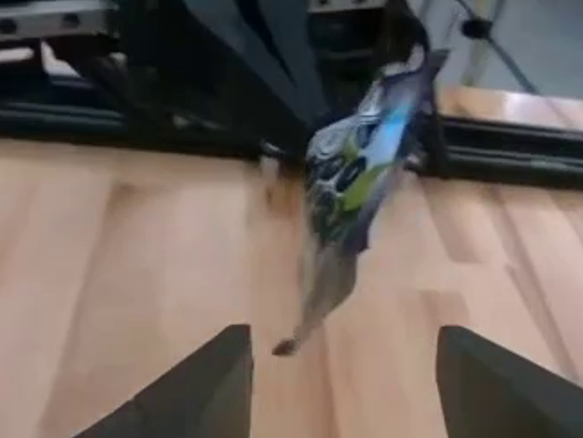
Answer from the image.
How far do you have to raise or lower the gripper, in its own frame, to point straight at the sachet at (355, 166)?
2.6cm up
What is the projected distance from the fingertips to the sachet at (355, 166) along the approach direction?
4.0cm
